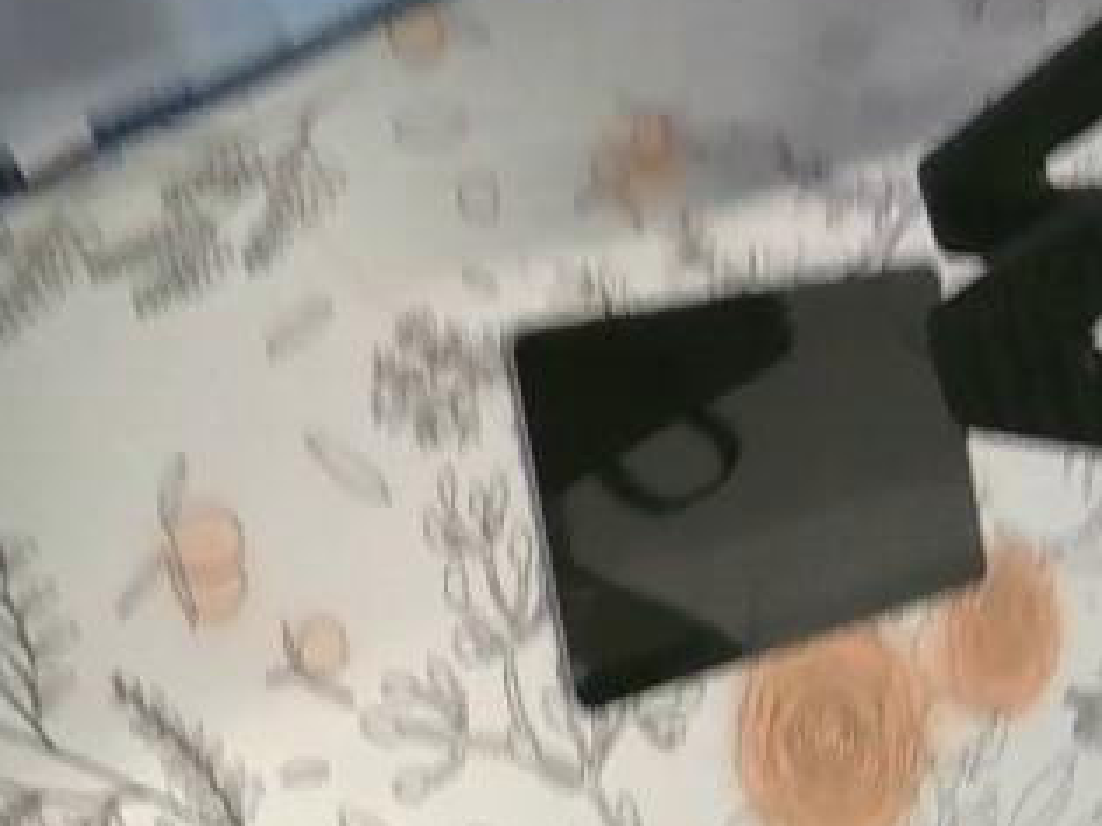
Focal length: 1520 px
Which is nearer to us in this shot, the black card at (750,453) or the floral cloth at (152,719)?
the floral cloth
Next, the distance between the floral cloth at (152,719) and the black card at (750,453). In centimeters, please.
around 10.0 cm
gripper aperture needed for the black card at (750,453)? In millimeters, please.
around 51 mm
